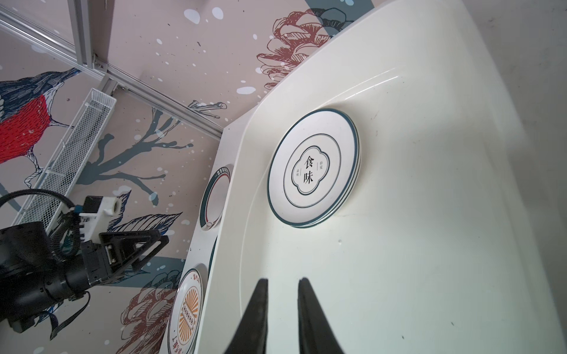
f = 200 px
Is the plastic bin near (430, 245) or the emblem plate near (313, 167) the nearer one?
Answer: plastic bin
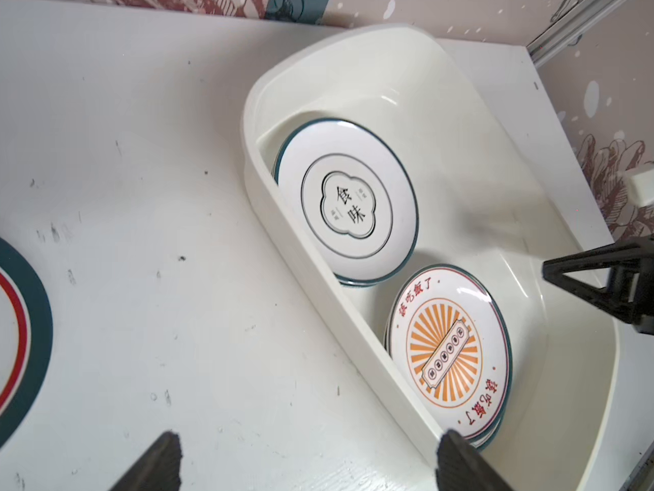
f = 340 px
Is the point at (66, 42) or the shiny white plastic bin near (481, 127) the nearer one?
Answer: point at (66, 42)
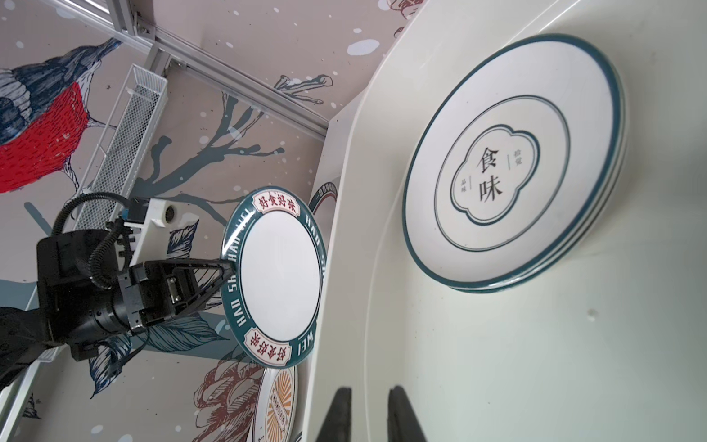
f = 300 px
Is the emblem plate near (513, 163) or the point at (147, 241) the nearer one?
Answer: emblem plate near (513, 163)
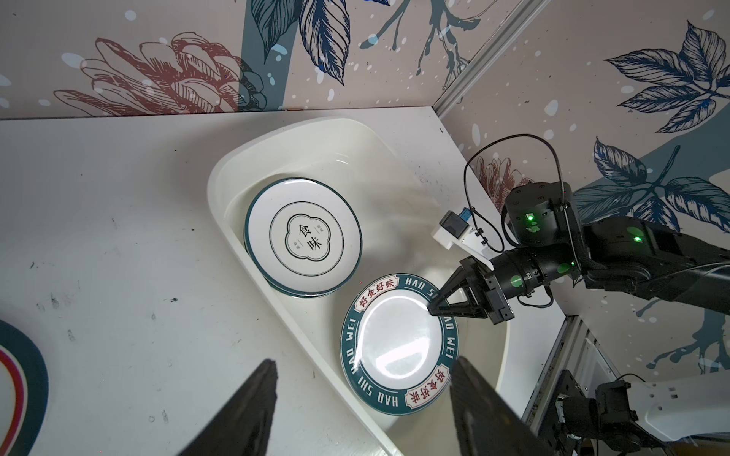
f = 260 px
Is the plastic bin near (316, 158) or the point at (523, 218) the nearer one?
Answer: point at (523, 218)
